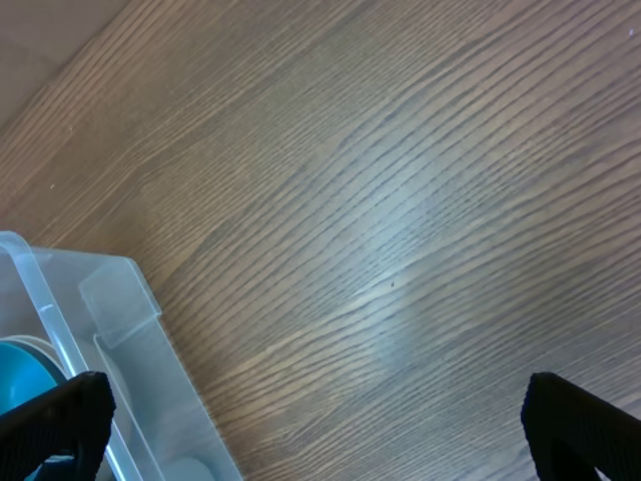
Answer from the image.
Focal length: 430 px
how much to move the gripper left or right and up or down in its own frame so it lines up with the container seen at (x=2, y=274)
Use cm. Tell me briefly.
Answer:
It's 24.7 centimetres to the left and 9.6 centimetres down.
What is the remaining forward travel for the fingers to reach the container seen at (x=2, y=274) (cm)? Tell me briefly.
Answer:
Estimated 22.5 centimetres.
